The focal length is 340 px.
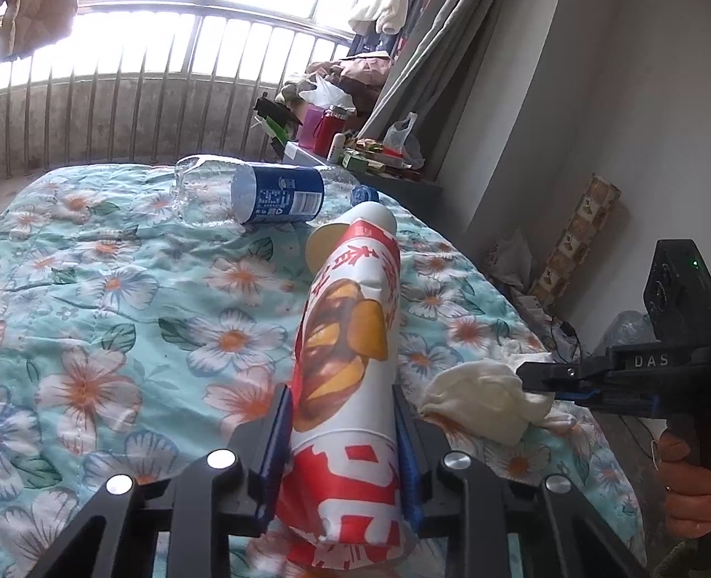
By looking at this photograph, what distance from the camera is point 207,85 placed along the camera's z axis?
1.665m

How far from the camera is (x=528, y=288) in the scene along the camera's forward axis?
5.136ft

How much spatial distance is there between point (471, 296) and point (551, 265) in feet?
4.483

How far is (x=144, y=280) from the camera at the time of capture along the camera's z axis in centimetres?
22.8

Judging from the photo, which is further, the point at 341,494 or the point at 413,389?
the point at 413,389

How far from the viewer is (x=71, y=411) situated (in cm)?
12.7

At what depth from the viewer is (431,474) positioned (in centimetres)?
7.4

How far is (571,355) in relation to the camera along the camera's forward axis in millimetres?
1274

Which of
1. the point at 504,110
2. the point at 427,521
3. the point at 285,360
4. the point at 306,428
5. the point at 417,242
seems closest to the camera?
the point at 427,521

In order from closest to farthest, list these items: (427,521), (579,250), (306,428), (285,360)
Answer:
1. (427,521)
2. (306,428)
3. (285,360)
4. (579,250)

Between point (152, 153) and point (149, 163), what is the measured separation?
65 mm

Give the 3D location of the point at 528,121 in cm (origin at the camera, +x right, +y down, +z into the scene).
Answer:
(73.2, -71.1, 118.3)

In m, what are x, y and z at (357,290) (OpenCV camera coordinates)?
(0.001, 0.001, 0.140)

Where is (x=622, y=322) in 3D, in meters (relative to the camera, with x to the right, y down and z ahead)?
(1.182, 0.118, 1.167)

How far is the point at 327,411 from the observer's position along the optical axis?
0.329 ft

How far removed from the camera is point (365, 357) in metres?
0.116

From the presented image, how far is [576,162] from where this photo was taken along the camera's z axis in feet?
4.727

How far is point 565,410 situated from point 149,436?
0.326m

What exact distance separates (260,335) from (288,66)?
7.256ft

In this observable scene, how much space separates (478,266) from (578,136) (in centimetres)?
94.7

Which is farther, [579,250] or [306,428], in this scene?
[579,250]

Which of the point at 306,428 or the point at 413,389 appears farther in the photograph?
the point at 413,389

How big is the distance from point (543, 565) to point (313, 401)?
0.274 ft
